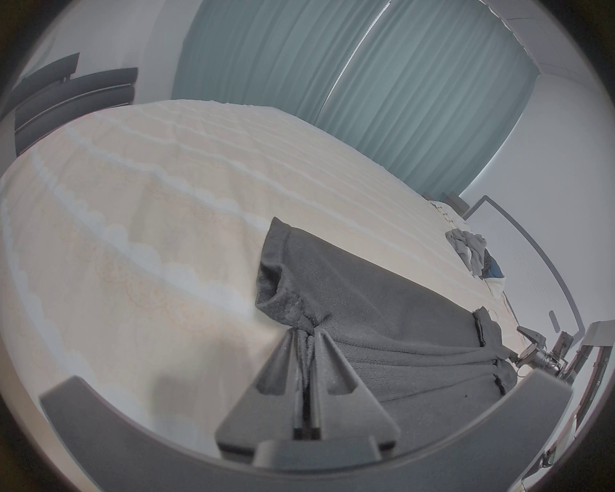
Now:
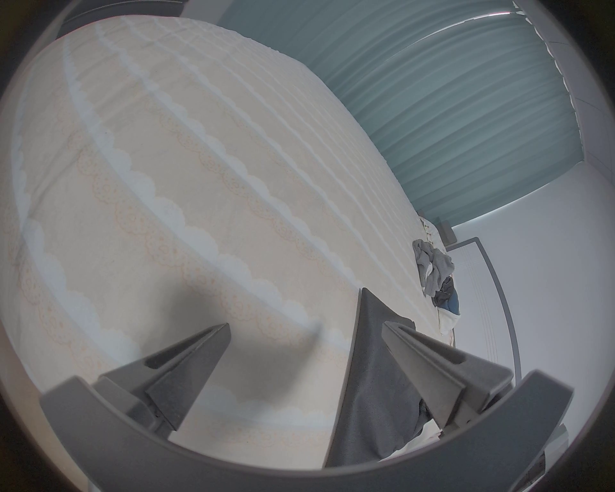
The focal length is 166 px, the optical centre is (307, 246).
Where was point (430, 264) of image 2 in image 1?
[467, 249]
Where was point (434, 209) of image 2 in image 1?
[437, 186]
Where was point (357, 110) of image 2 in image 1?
[335, 130]
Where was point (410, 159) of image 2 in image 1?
[399, 153]
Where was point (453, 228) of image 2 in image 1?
[460, 196]
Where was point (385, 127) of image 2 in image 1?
[366, 134]
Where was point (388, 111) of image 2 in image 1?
[363, 119]
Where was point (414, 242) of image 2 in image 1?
[446, 235]
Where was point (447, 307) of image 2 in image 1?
[491, 274]
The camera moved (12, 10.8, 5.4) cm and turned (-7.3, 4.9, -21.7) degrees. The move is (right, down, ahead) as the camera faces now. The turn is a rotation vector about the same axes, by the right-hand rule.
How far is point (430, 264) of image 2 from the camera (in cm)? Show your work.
Same point in image 1: (467, 249)
Lens distortion: too large to triangulate
Estimated depth ≈ 50.7 cm
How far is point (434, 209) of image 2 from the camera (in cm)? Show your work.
Same point in image 1: (437, 186)
Lens distortion: too large to triangulate
Estimated depth ≈ 143.1 cm
